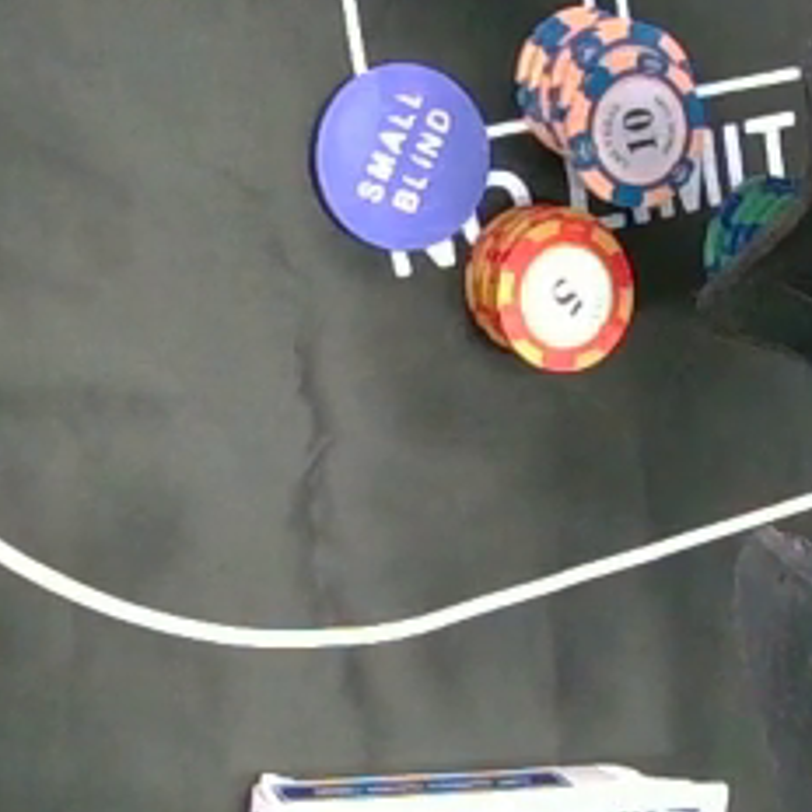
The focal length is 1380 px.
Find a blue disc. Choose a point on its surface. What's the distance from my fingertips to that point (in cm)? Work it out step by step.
Where the fingertips would meet: at (331, 560), depth ≈ 14.9 cm
Blue disc: at (400, 152), depth ≈ 35.2 cm
Ahead = object depth - fingertip depth = 35.2 - 14.9 = 20.3 cm
Right of the fingertips ≈ 1.5 cm
Down from the fingertips ≈ -8.0 cm
Total distance = √(ahead² + right² + down²) = √(20.3² + 1.5² + (-8.0)²) = 21.9 cm
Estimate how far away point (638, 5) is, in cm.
37.5
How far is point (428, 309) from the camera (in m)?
0.364
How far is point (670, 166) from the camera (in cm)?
36.2
